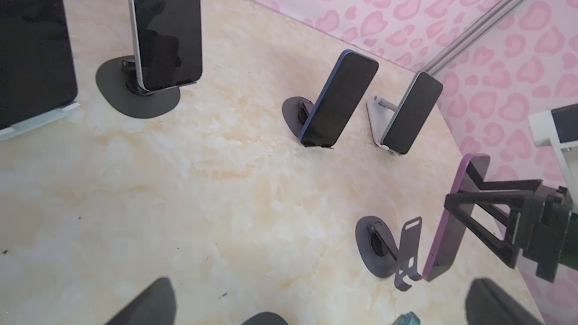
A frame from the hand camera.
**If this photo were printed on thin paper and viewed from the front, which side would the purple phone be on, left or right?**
right

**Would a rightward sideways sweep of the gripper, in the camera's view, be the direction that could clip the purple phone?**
yes

